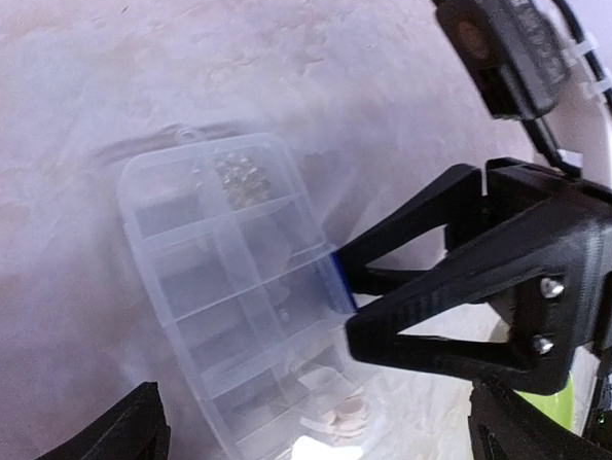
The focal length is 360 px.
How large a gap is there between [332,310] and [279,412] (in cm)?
4.9

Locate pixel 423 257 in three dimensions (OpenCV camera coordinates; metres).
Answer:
(0.066, 0.016, 0.197)

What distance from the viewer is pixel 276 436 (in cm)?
12.2

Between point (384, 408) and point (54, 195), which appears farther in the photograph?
point (384, 408)

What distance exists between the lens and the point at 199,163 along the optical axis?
5.43 inches

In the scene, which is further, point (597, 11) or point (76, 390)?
point (597, 11)

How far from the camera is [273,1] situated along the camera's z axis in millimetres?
193

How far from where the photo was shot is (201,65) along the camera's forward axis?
0.15 meters

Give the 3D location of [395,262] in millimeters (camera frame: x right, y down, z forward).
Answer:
(46, 17, 184)

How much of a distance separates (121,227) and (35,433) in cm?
7.6

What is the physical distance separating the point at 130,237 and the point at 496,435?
12.9 centimetres

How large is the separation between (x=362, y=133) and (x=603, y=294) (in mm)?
149

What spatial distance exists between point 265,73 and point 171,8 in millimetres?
61

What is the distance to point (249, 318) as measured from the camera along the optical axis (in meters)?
0.13

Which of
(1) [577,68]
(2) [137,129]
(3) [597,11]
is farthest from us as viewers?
(3) [597,11]

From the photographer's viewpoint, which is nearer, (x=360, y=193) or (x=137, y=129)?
(x=137, y=129)

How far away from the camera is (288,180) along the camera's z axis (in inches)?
6.31

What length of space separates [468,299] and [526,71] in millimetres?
72

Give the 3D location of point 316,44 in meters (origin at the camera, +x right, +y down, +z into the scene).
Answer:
(0.006, -0.112, 0.201)

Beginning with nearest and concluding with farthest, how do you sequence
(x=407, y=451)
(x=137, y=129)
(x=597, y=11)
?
(x=137, y=129) < (x=407, y=451) < (x=597, y=11)

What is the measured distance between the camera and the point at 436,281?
0.10 meters

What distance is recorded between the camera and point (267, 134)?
0.529ft

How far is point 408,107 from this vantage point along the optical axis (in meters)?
0.23
